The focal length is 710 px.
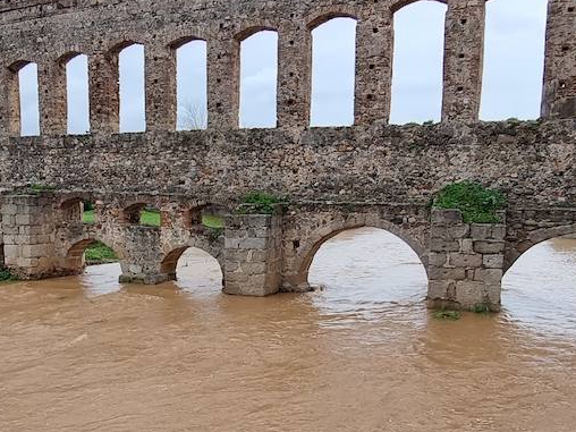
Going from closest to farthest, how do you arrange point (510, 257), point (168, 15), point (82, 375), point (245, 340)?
1. point (82, 375)
2. point (245, 340)
3. point (510, 257)
4. point (168, 15)

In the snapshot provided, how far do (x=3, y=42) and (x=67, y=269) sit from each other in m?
6.36

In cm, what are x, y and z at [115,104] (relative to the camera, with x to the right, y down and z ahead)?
(-439, -276, 1762)

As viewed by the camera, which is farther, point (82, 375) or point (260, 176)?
point (260, 176)

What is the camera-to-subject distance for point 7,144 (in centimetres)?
1778

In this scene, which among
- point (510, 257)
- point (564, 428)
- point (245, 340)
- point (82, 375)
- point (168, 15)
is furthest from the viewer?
point (168, 15)

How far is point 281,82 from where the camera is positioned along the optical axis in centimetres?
1553

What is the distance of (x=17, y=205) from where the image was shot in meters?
16.3

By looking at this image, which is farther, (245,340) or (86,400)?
(245,340)

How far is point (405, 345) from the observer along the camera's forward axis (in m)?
10.9

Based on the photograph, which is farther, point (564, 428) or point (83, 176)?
point (83, 176)

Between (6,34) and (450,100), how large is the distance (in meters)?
11.5

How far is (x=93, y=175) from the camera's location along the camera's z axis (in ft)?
54.8

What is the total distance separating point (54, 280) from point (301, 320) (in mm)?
7011

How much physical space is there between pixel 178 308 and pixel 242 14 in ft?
21.8

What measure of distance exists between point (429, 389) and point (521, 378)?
1.35 metres

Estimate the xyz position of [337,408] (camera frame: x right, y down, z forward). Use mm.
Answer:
(523, 2183, 7957)

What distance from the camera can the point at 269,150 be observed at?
15215 mm

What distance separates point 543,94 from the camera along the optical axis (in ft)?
45.9

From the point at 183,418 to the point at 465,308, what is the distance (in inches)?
279

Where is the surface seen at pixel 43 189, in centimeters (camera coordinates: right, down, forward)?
(-602, -65, 1675)

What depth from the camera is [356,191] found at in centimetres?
1450

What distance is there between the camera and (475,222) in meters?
13.0
